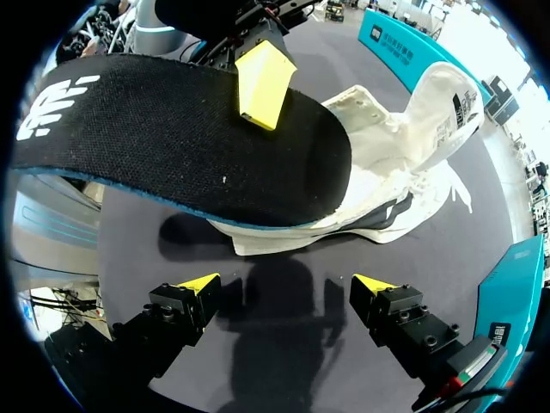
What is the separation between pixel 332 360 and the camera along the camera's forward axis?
0.15m

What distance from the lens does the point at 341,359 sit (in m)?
0.15

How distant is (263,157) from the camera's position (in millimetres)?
65

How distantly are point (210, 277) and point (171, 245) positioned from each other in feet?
0.39

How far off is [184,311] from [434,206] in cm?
22.1

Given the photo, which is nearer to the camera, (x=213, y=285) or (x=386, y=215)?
(x=213, y=285)

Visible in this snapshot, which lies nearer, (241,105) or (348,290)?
(241,105)

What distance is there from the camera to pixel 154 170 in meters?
0.04

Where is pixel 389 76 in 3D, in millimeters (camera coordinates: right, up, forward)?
(251, 330, 294)

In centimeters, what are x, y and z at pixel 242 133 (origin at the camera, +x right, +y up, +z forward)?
(-1.6, 2.8, 6.1)

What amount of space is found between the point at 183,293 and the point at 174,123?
69 mm

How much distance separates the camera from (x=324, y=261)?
0.587 ft

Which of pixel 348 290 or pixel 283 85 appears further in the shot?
pixel 348 290

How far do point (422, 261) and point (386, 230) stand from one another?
92 millimetres

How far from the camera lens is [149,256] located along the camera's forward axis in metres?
0.17

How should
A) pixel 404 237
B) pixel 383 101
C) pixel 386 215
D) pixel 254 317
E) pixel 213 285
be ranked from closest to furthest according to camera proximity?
1. pixel 213 285
2. pixel 386 215
3. pixel 254 317
4. pixel 404 237
5. pixel 383 101

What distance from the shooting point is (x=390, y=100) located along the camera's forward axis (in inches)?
10.25

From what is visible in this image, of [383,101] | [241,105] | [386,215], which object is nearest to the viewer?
[241,105]

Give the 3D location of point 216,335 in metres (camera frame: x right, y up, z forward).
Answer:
(-0.076, -0.135, 0.151)

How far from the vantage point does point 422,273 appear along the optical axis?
17.5 centimetres

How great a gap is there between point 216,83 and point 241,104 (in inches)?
0.55

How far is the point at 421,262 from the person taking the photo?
0.586 feet

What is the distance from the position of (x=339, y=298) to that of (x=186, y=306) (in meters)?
0.15
